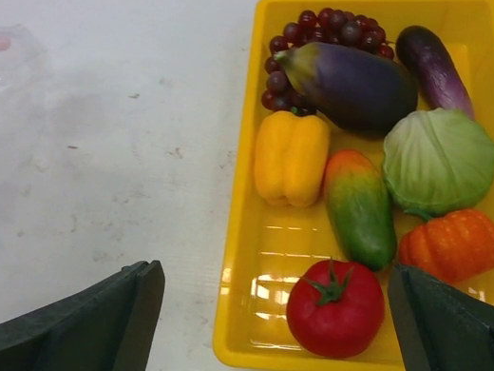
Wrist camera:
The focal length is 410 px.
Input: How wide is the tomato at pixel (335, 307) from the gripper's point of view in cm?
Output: 7.7 centimeters.
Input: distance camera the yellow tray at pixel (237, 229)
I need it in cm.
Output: 35.3 centimeters.
